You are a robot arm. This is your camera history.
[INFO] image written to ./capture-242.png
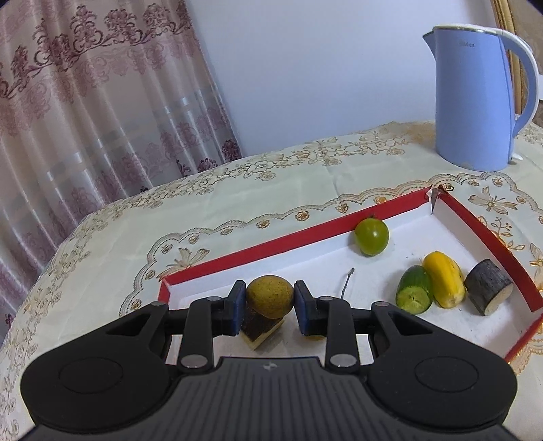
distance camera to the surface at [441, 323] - 161 mm
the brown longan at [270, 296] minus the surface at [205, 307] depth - 44 mm
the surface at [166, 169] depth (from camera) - 952 mm
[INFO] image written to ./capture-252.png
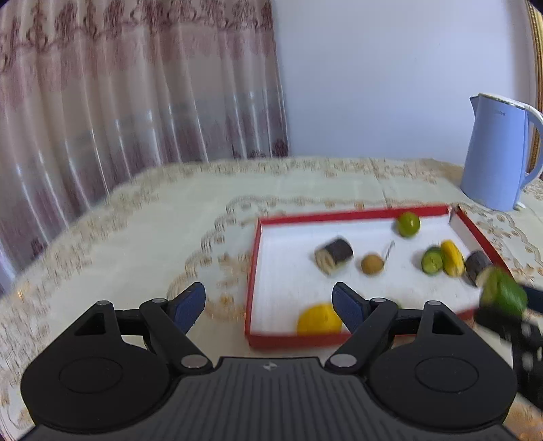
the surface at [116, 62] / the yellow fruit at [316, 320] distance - 990 mm
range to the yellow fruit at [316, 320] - 221 mm
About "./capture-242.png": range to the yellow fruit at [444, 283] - 166 mm
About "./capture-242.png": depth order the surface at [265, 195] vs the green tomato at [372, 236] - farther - The surface at [265, 195]
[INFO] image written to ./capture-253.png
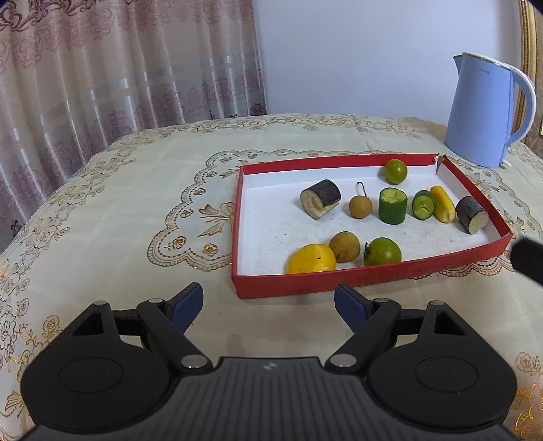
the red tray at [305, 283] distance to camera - 202 mm
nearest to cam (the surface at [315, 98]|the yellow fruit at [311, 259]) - The yellow fruit at [311, 259]
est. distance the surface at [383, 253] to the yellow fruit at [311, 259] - 64 mm
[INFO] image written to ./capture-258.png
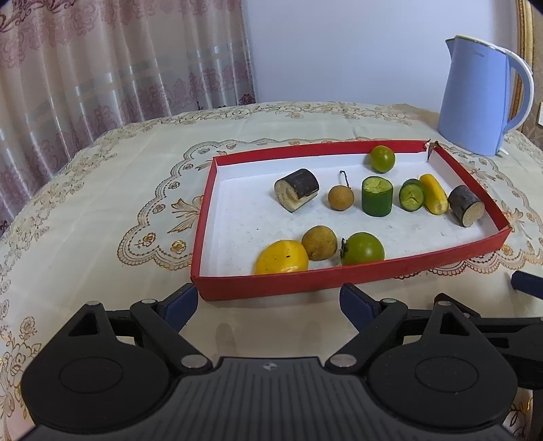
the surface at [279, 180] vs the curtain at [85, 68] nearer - The surface at [279, 180]
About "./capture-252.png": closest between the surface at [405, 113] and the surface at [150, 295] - The surface at [150, 295]
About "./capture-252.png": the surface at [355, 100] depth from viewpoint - 1088 mm
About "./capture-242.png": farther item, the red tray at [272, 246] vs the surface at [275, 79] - The surface at [275, 79]
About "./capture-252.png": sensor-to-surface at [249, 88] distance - 1134 mm
